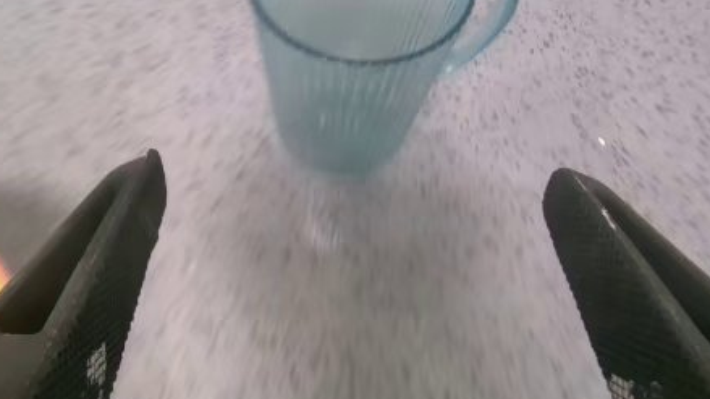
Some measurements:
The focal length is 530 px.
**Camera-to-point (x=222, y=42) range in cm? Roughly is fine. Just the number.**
30

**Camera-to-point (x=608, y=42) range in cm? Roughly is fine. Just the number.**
33

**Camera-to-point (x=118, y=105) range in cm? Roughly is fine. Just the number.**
28

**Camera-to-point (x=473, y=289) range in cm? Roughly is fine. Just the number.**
26

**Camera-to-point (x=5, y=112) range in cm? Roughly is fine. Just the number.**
27

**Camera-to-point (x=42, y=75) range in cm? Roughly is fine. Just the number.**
28

